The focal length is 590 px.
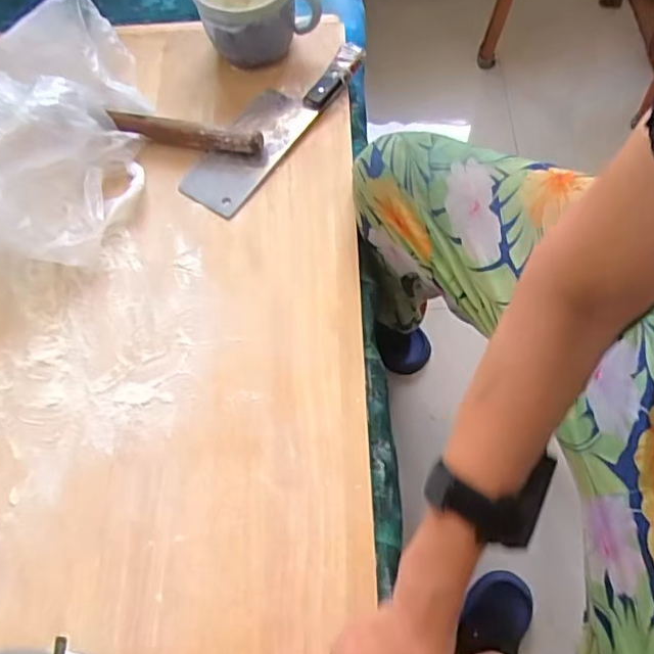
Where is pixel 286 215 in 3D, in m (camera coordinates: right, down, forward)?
(-0.043, -0.122, 0.637)

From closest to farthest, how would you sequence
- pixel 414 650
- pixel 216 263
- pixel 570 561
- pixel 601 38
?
1. pixel 414 650
2. pixel 216 263
3. pixel 570 561
4. pixel 601 38

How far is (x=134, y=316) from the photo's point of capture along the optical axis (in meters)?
0.605

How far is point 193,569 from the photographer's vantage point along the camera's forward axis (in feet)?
1.679

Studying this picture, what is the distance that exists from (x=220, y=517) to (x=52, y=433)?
17.9 cm

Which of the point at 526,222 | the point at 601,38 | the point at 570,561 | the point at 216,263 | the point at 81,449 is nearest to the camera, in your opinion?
the point at 526,222

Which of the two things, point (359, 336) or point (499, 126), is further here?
point (499, 126)

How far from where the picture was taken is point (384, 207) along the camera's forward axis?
1.829ft

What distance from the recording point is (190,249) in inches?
24.85

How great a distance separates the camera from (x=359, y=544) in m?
0.510

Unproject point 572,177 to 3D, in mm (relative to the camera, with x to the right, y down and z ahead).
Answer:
(210, -128, 491)

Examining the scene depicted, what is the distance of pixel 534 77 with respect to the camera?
1285mm

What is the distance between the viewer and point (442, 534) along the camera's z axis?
13.51 inches

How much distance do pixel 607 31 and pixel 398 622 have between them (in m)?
1.383

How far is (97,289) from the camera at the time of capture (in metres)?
0.618

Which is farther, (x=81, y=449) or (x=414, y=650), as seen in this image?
(x=81, y=449)

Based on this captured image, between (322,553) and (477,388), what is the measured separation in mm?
245

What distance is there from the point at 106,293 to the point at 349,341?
257 millimetres

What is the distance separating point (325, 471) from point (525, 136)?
3.794ft

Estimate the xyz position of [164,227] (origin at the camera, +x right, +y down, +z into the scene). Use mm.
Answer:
(-176, -108, 642)

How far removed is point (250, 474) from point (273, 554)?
2.76 inches

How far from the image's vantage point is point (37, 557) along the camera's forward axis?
20.58 inches

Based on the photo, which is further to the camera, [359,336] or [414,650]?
[359,336]
